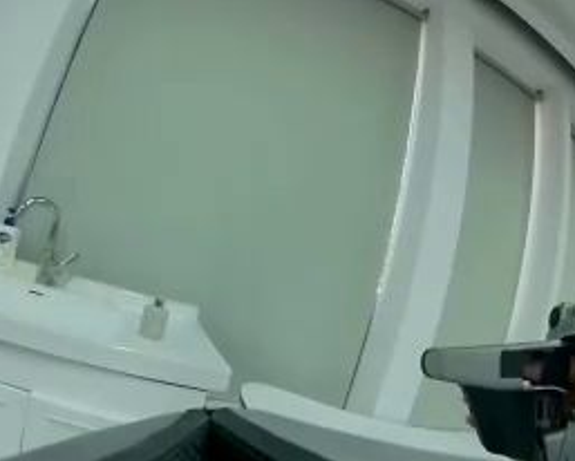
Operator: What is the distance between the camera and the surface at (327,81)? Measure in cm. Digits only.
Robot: 154.5
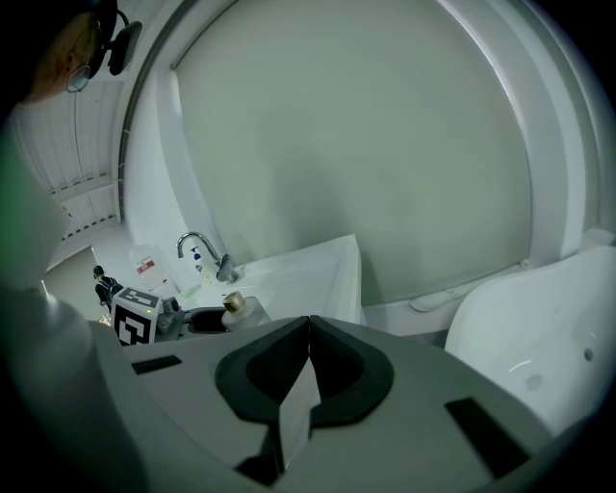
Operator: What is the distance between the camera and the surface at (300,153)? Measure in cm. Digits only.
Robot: 47.9
